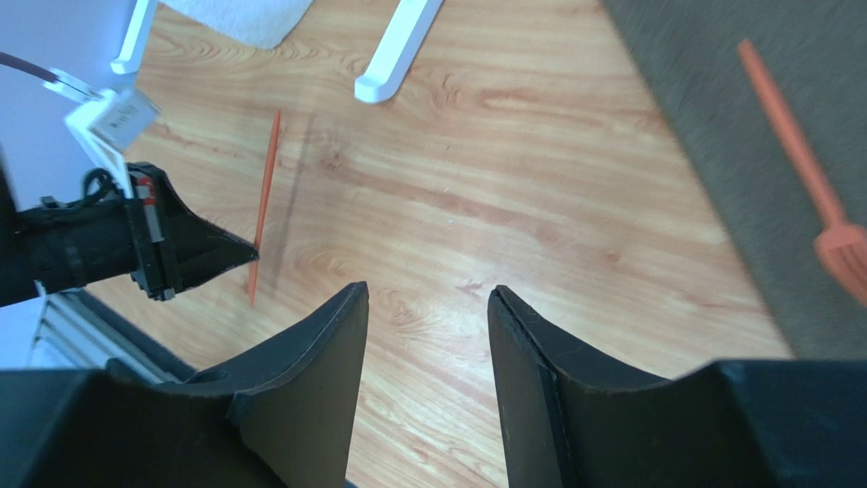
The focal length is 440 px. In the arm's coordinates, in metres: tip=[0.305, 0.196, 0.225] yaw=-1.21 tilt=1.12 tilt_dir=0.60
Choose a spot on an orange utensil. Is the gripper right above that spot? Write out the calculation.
Orange utensil: at (841, 241)
Spot straight below the gripper: (545, 308)
Error right in the picture ≈ 0.175 m
Error up in the picture ≈ 0.036 m
Picture right, in the arm's axes = (cos(yaw), sin(yaw)) = (cos(-1.21), sin(-1.21)) = (0.353, -0.936)
Picture up, in the arm's axes = (-sin(yaw), cos(yaw)) = (0.936, 0.353)
Move = error right × picture right + error up × picture up = 0.175 × (0.353, -0.936) + 0.036 × (0.936, 0.353) = (0.095, -0.151) m
Goal = tip + move = (0.305, 0.196) + (0.095, -0.151) = (0.400, 0.045) m
Length of the move = √(0.095² + (-0.151)²) = 0.178 m
Lined up (within 0.02 m)? 0.178 ≥ 0.02, so no
